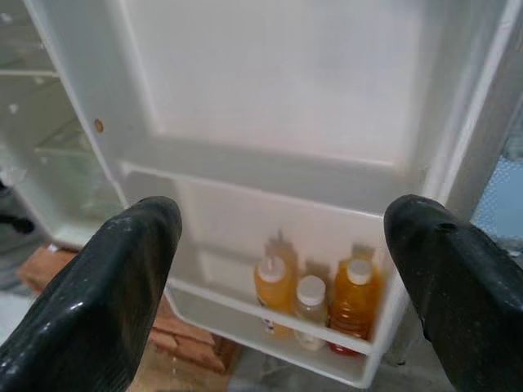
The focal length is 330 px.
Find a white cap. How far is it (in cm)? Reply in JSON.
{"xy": [311, 287], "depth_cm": 48.0}
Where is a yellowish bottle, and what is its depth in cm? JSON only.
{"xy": [274, 279], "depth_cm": 48.0}
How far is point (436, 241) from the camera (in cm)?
7.5
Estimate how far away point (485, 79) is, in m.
0.197
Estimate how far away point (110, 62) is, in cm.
36.1
